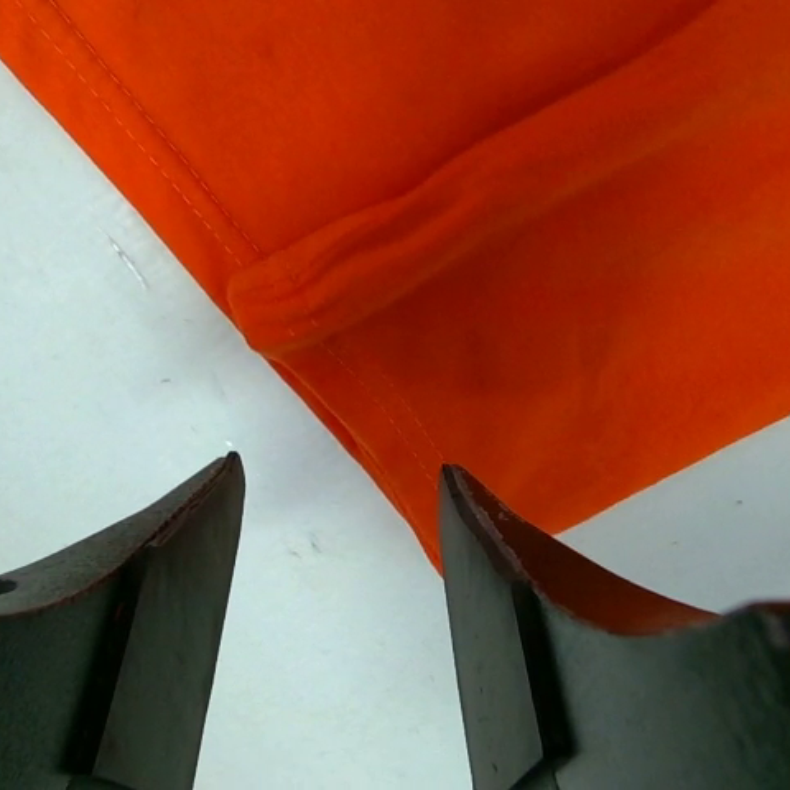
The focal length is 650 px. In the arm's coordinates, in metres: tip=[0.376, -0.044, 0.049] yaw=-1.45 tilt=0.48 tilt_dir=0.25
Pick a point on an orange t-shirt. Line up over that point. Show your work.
Orange t-shirt: pixel (552, 247)
Going straight down, the gripper lands at: (351, 421)
Offset right in the picture ≈ 0.049 m
Offset up in the picture ≈ 0.047 m
Picture right, in the arm's axes = (cos(yaw), sin(yaw)) = (cos(-1.45), sin(-1.45)) = (0.121, -0.993)
Picture up, in the arm's axes = (-sin(yaw), cos(yaw)) = (0.993, 0.121)
Move = offset right · picture right + offset up · picture up = 0.049 · (0.121, -0.993) + 0.047 · (0.993, 0.121) = (0.053, -0.043) m
Goal = tip + move = (0.376, -0.044) + (0.053, -0.043) = (0.429, -0.087) m
Distance to move = √(0.053² + (-0.043)²) = 0.068 m
Lined up before moving (within 0.02 m)? 0.068 ≥ 0.02, so no
